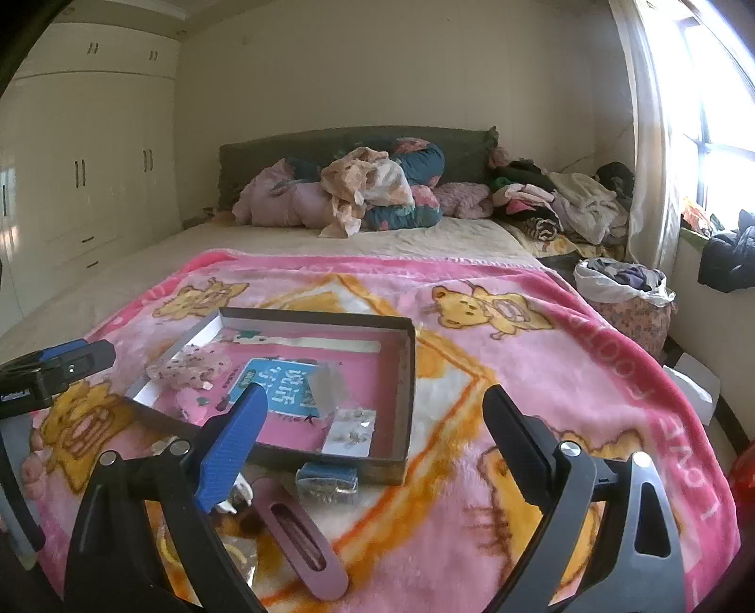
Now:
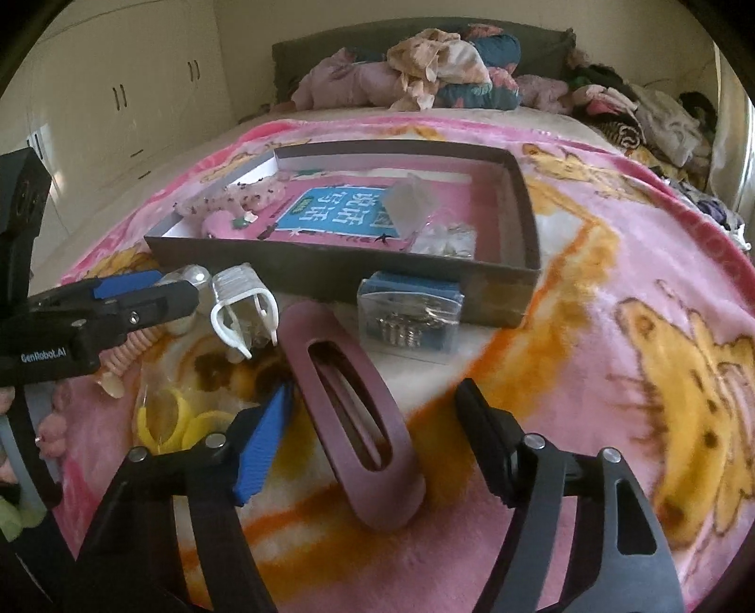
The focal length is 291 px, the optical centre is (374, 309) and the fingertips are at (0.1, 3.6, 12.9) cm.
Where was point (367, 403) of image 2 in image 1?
[309, 537]
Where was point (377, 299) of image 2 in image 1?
[307, 482]
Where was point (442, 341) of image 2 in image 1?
[350, 499]
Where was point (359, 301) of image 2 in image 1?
[296, 483]
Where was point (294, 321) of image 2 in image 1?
[260, 493]
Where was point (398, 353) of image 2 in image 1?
[324, 506]
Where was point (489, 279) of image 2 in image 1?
[375, 465]
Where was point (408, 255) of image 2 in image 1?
[324, 455]
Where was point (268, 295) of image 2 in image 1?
[245, 483]
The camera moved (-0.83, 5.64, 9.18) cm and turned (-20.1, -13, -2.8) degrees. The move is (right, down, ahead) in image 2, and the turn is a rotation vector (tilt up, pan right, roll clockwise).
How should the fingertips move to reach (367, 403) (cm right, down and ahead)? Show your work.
Match in image 1: (309, 537)
Lens distortion: too large to triangulate
Depth ≈ 10.6 cm
Right of the camera = (x − centre x) × depth / focal length = (367 − 374) × 10.6 / 291 = -0.3 cm
Down from the camera = (y − centre y) × depth / focal length = (403 − 309) × 10.6 / 291 = 3.4 cm
Offset = (right, down, depth) − fingertips = (-0.3, 3.4, 10.6) − (0.1, 3.6, 12.9) = (-0.4, -0.2, -2.3) cm
Is that point where the fingertips would close? yes
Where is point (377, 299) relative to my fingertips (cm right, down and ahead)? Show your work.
Match in image 1: (307, 482)
Lens distortion: too large to triangulate
Depth ≈ 12.0 cm
Right of the camera = (x − centre x) × depth / focal length = (377 − 374) × 12.0 / 291 = 0.1 cm
Down from the camera = (y − centre y) × depth / focal length = (299 − 309) × 12.0 / 291 = -0.4 cm
Offset = (right, down, depth) − fingertips = (0.1, -0.4, 12.0) − (0.1, 3.6, 12.9) = (0.0, -4.0, -0.9) cm
Is that point where the fingertips would close? no
